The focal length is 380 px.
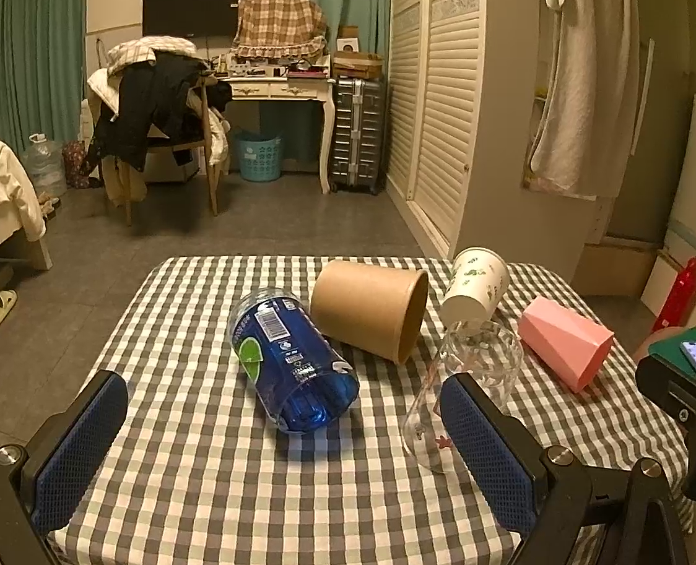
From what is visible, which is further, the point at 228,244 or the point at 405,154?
the point at 405,154

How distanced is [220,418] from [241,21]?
2.47 m

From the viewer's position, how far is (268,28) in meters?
1.96

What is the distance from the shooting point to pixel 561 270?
138.3 centimetres

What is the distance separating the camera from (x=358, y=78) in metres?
1.98

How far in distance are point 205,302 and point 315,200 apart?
1849mm

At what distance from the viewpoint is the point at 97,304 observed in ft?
3.69

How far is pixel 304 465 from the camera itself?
24.1 centimetres

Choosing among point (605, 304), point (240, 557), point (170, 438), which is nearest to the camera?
point (240, 557)

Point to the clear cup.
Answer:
[488,350]

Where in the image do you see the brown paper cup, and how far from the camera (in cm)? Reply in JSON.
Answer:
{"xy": [369, 309], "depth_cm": 30.7}

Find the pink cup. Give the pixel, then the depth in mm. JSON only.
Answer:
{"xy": [567, 343], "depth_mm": 314}

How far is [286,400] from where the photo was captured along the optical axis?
9.22 inches

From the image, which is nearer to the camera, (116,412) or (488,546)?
(116,412)

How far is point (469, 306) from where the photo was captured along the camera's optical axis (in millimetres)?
360

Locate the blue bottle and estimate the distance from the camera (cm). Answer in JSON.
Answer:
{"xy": [291, 363], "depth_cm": 24.4}

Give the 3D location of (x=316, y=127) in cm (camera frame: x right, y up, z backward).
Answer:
(-18.6, 101.6, -234.7)

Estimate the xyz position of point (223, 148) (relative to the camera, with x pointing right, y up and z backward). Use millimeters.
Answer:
(-588, 654, -1694)

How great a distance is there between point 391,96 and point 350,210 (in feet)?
2.82

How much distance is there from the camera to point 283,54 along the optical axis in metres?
2.00

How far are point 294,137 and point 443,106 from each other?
1229 millimetres
